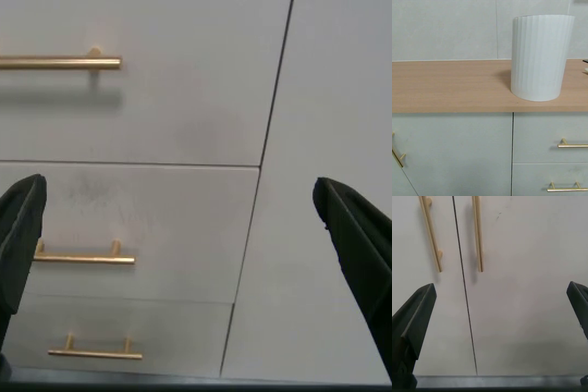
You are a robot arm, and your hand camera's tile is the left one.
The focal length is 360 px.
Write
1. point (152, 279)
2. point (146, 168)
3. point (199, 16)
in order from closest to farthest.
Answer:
point (199, 16) → point (146, 168) → point (152, 279)

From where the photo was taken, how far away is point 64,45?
0.911ft

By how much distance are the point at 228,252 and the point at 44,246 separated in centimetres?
22.8

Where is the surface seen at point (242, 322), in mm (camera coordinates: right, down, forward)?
(69, 193, 553)

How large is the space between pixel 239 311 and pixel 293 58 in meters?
0.363

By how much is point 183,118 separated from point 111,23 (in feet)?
0.329

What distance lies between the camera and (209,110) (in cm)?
32.5

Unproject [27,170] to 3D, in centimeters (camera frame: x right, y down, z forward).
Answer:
(-17.2, -2.6, 34.9)

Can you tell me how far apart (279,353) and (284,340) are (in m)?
0.043

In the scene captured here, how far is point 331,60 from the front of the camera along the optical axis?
0.994 feet

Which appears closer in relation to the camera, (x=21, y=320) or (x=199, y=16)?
(x=199, y=16)

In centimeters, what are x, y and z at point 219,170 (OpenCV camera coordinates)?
(2.3, -2.6, 36.8)

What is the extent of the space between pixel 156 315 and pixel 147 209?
0.211 metres

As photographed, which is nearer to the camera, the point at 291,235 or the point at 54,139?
the point at 54,139

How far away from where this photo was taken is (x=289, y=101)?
1.066 ft

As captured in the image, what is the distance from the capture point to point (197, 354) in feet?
2.013

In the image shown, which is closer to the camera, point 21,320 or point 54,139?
point 54,139

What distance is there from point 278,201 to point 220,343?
1.000 feet

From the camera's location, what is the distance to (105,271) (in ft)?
1.507

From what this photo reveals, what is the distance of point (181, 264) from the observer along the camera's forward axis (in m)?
0.457

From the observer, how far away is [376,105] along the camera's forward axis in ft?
1.090

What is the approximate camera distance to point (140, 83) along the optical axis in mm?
303

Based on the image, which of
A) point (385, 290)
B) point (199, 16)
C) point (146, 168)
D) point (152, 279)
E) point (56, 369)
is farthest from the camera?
point (56, 369)
